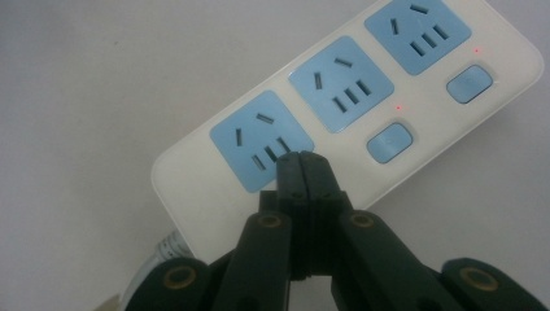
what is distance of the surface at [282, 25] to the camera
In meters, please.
Roughly 0.163 m

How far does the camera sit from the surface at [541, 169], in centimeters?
Roughly 13.4 cm

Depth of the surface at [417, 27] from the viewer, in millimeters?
Roughly 122 mm

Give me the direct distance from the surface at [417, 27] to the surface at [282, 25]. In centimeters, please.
Roughly 7.3 cm

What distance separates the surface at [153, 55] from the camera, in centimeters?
Roughly 16.7 cm

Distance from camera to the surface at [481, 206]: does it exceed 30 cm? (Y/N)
N

